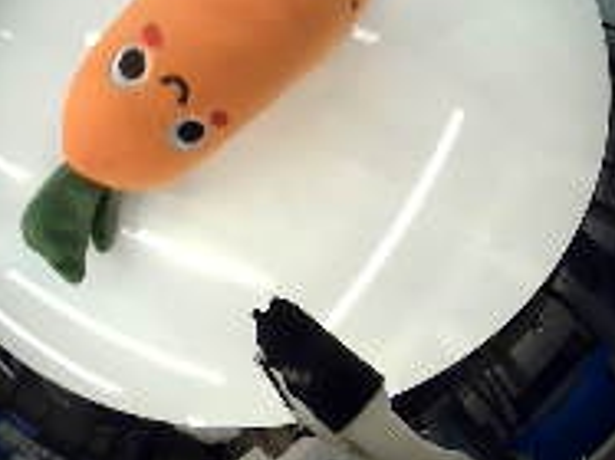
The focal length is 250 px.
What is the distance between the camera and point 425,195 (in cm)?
13.9

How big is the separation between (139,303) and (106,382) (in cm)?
13.2

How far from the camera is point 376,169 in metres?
0.131

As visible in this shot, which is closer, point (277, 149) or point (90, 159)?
point (90, 159)

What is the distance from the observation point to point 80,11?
0.064 metres

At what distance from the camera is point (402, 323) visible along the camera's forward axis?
17.2cm

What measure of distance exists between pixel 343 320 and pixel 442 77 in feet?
0.514

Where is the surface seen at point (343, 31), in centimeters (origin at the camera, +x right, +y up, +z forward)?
(1.6, 6.5, 6.8)

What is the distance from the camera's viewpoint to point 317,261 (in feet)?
0.475

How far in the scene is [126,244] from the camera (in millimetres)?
123

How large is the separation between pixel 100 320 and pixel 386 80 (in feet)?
0.808

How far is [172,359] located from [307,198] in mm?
158

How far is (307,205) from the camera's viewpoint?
0.132 m

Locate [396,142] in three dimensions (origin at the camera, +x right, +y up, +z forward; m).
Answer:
(0.049, 0.045, 0.127)

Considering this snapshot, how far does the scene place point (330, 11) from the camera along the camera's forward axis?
57 millimetres

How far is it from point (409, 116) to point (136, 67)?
127 millimetres

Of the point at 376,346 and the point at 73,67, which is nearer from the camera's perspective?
the point at 73,67

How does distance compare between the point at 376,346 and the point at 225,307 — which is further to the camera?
the point at 376,346

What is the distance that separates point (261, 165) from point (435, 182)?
99mm

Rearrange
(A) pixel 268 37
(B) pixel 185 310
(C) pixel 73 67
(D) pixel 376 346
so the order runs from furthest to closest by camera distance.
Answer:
1. (D) pixel 376 346
2. (B) pixel 185 310
3. (C) pixel 73 67
4. (A) pixel 268 37

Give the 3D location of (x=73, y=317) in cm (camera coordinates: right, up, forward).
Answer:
(-17.8, -7.9, 13.6)

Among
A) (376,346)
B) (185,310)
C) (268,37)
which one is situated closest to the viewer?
(268,37)

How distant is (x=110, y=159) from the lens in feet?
0.201
